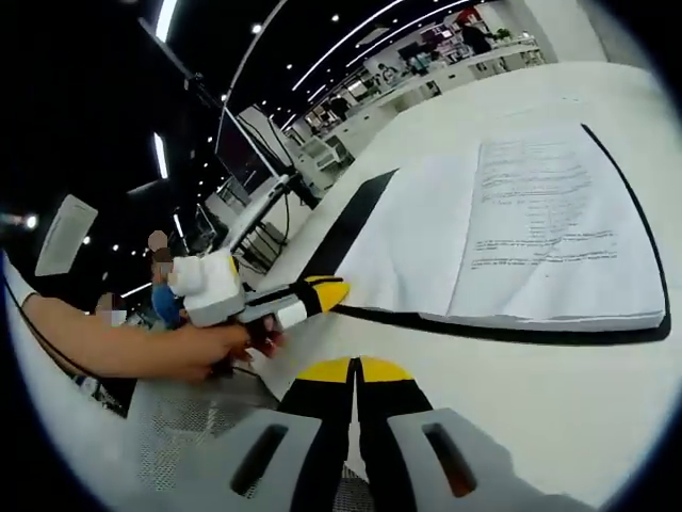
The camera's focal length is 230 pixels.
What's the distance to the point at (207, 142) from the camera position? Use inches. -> 147.6 in
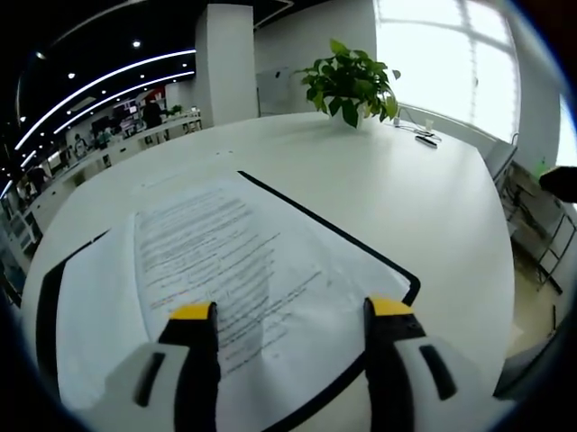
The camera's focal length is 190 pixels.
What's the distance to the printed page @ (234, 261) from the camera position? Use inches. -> 5.8 in
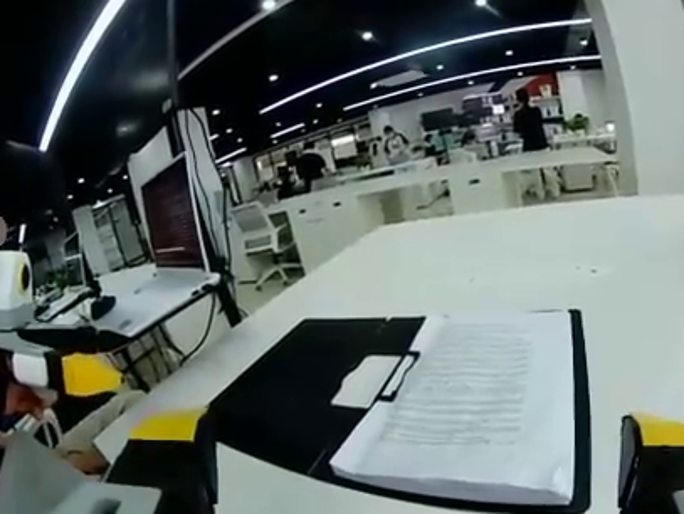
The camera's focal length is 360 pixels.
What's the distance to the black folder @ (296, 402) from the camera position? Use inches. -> 16.9 in
